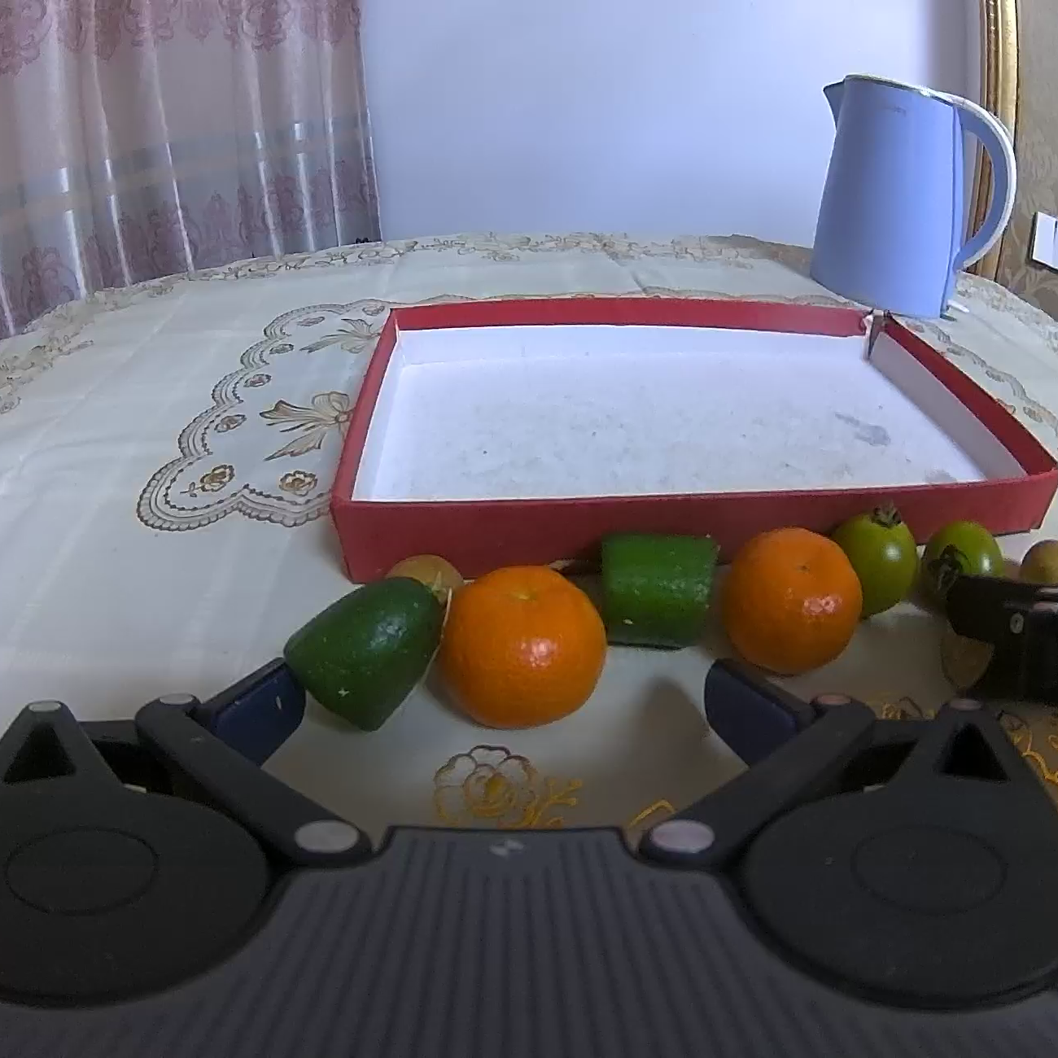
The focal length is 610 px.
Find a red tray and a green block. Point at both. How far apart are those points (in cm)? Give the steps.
Red tray: at (686, 522), depth ~ 18.3 cm
Green block: at (657, 587), depth ~ 16.3 cm
Difference across the image ~ 2.2 cm
Depth difference = 18.3 - 16.3 = 2.0 cm
Straight-line distance = sqrt(difference across the image**2 + depth difference**2) = sqrt(2.2**2 + 2.0**2) = 3.0 cm
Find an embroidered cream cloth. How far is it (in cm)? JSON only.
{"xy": [76, 455], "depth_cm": 27.9}
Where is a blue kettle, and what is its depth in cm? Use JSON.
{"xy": [902, 188], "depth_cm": 40.1}
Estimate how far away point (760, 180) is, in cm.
93.9
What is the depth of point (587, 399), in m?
0.30
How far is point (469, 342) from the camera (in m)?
0.33
